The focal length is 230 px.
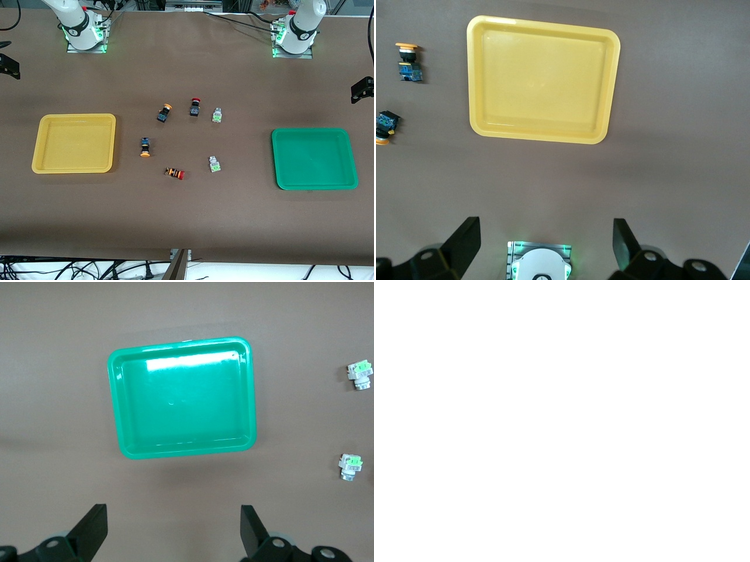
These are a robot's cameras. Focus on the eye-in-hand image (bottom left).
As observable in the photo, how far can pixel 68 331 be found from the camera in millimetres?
544

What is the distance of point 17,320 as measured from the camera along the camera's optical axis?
54.5 cm

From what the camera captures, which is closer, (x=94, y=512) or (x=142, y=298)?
(x=94, y=512)

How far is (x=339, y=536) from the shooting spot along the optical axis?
0.61m

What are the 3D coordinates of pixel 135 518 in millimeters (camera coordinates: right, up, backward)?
(-150, -264, -632)

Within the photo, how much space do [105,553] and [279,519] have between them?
0.51 meters

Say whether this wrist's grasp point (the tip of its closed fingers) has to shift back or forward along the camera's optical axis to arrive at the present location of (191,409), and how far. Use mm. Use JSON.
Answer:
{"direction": "forward", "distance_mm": 398}

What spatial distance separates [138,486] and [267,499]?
1.135ft

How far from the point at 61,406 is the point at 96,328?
0.22 metres

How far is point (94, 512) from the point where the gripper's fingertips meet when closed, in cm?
5.5

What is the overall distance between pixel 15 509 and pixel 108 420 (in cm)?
39.1

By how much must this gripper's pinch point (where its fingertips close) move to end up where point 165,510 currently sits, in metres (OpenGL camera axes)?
(-0.055, -0.173, -0.458)

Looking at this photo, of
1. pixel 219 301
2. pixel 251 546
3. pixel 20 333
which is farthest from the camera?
pixel 20 333

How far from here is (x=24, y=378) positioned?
57.1 cm

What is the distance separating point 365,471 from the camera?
57.5 centimetres

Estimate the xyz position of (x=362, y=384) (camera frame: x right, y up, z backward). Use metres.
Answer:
(0.407, 0.093, -0.525)

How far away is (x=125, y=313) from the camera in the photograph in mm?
530

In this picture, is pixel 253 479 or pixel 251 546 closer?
pixel 251 546

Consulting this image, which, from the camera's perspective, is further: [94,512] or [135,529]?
[135,529]

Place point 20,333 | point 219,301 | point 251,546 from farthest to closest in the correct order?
point 20,333 > point 219,301 > point 251,546

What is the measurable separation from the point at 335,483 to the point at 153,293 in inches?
25.80

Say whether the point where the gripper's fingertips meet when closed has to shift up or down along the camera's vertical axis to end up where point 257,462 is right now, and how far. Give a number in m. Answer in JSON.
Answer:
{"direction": "down", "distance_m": 0.036}

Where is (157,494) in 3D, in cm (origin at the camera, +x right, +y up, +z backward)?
(-8.3, -19.1, -61.4)

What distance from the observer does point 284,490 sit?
594 millimetres

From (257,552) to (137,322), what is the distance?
1.796 feet

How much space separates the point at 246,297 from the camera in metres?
0.51

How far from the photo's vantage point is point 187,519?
0.62m
